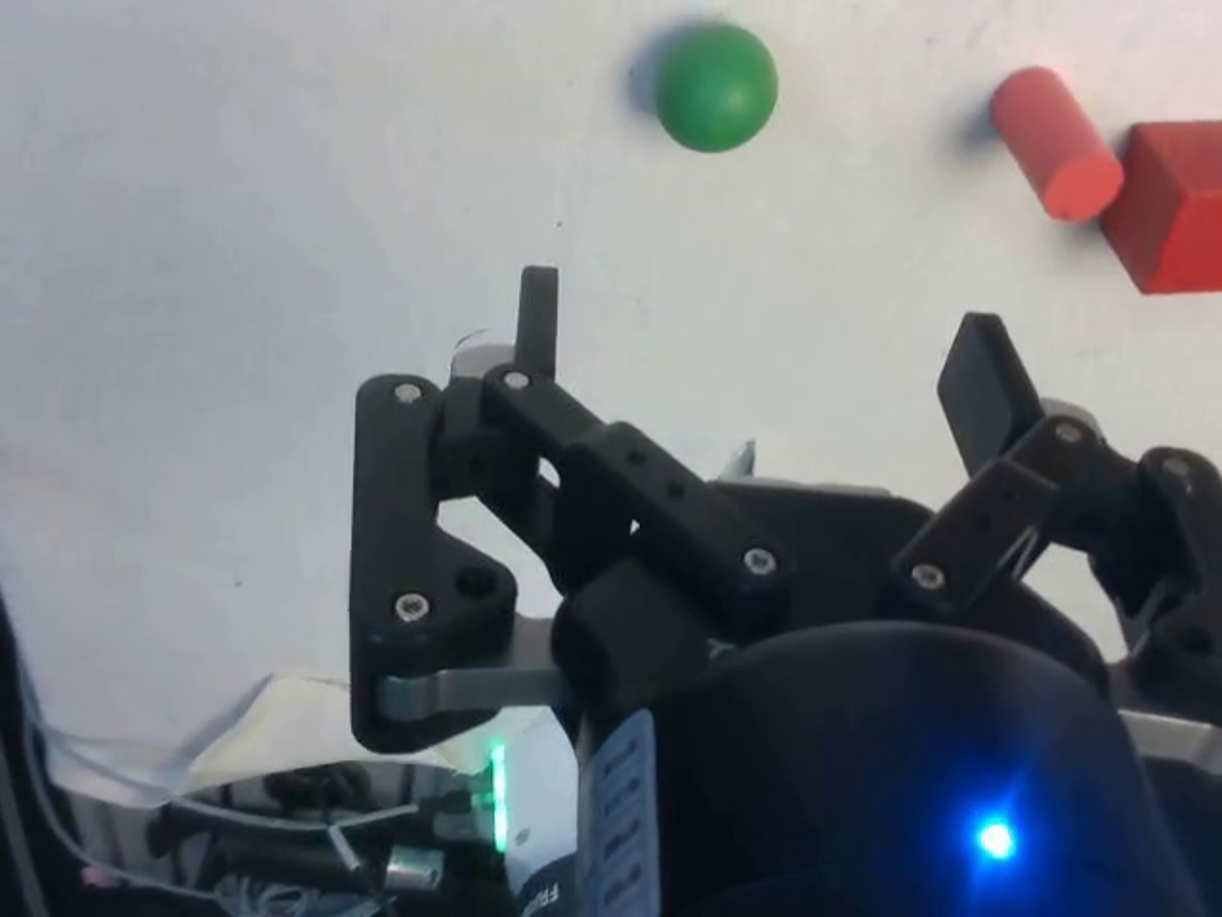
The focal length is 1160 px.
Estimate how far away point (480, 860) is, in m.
0.793
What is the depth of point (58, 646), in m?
0.659
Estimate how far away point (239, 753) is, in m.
0.721
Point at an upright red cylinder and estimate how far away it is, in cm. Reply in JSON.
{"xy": [1053, 140], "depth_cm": 42.1}
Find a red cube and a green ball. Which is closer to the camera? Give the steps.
Red cube: at (1173, 203), depth: about 44.9 cm
Green ball: at (716, 85), depth: about 40.2 cm
Comparison: 40.2 < 44.9
Closer to the camera: green ball
